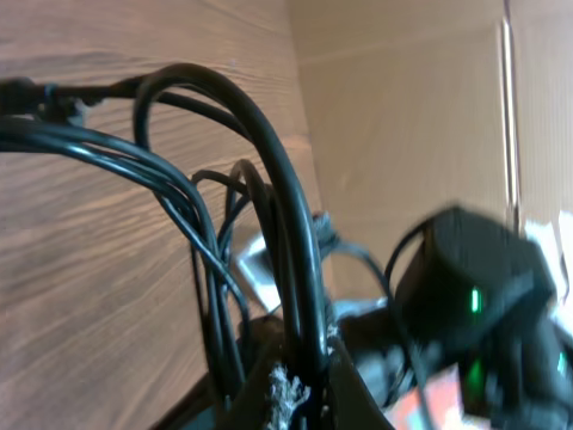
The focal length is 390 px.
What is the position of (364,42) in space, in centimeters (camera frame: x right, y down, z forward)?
(17.2, -37.7, 83.6)

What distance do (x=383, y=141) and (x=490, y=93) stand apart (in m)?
0.241

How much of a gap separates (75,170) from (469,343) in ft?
0.987

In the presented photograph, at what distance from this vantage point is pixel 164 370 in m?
0.372

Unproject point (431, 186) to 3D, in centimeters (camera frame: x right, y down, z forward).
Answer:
(33.5, -6.5, 87.4)

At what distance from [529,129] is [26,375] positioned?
901 millimetres

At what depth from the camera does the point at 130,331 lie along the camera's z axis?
13.35 inches

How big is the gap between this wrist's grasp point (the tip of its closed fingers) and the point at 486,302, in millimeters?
136

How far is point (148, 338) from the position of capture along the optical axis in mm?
358

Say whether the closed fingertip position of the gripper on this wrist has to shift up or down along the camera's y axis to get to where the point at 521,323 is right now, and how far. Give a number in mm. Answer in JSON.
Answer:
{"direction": "down", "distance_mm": 29}

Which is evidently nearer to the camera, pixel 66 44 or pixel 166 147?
pixel 66 44

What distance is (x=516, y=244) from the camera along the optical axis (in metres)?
0.205

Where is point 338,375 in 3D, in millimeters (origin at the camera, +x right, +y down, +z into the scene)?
(9, 29, 70)

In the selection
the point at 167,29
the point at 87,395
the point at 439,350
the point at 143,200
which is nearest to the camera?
the point at 439,350

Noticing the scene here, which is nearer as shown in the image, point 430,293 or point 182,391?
point 430,293

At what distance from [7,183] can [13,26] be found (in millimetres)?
106

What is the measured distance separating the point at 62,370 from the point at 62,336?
0.023 metres

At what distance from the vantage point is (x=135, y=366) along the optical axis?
0.339 m

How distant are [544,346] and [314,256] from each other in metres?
0.223

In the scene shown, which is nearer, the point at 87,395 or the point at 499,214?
the point at 87,395

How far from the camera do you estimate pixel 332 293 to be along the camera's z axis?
1018mm

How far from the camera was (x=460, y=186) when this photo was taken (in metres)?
0.855

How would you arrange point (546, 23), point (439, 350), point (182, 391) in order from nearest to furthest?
point (439, 350), point (182, 391), point (546, 23)

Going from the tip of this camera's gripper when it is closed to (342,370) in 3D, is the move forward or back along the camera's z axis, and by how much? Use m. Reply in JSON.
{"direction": "back", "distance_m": 0.024}

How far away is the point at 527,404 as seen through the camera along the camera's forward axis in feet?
0.704

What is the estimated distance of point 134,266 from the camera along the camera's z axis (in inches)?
13.75

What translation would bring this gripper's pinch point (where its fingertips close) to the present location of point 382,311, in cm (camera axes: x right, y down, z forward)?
(5.6, 2.7, 14.8)
